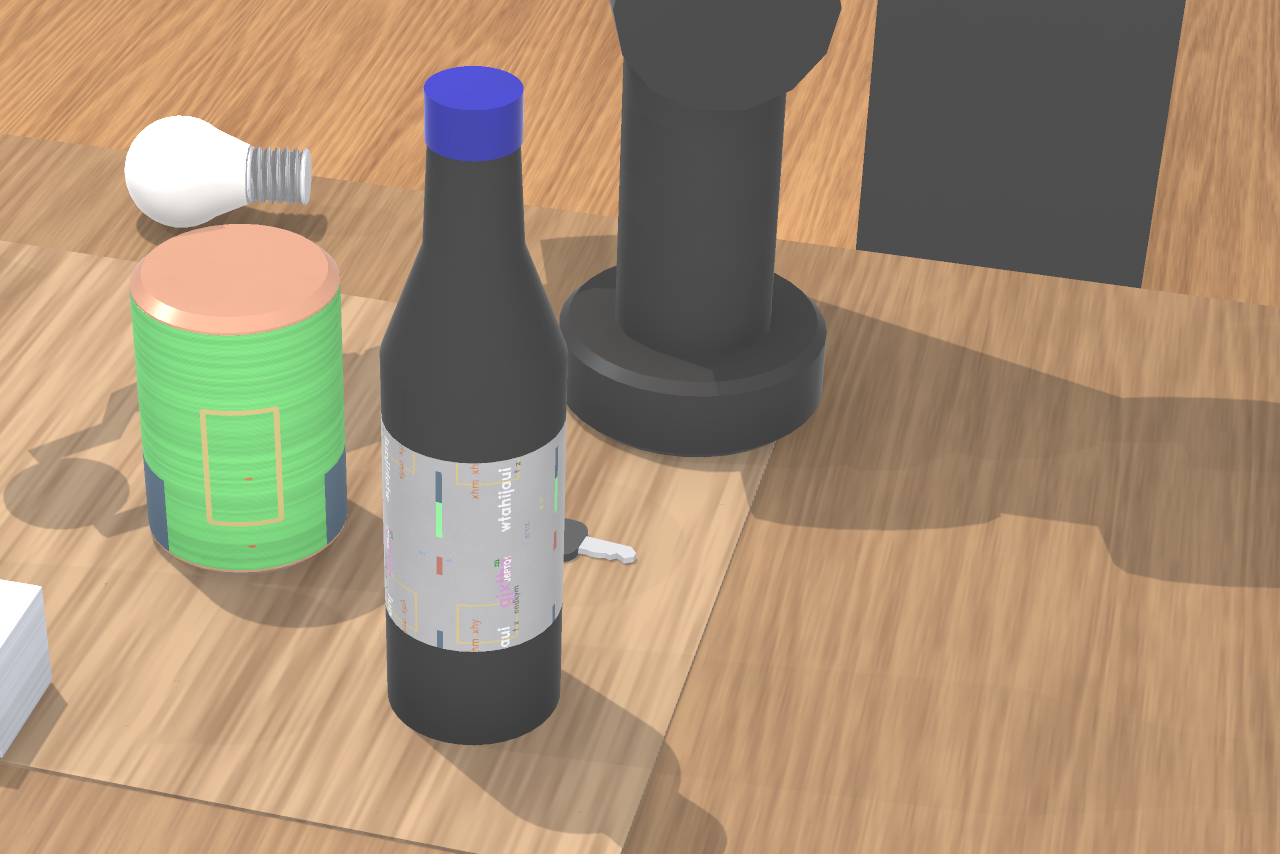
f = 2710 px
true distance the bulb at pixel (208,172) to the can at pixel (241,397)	26.2 centimetres
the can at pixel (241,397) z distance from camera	94.5 centimetres
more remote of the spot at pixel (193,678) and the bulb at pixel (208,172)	the bulb at pixel (208,172)
